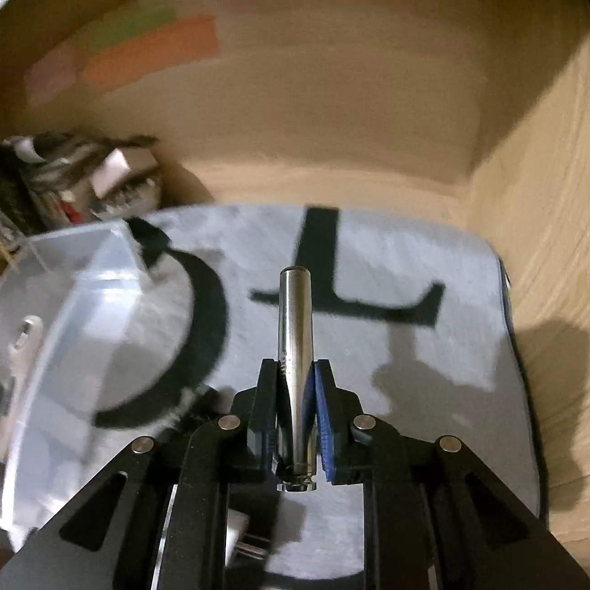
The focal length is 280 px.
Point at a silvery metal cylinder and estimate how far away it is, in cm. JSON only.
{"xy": [295, 404], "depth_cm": 10.3}
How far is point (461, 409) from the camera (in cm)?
16.6
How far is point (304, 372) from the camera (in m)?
0.11
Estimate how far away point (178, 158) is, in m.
0.34
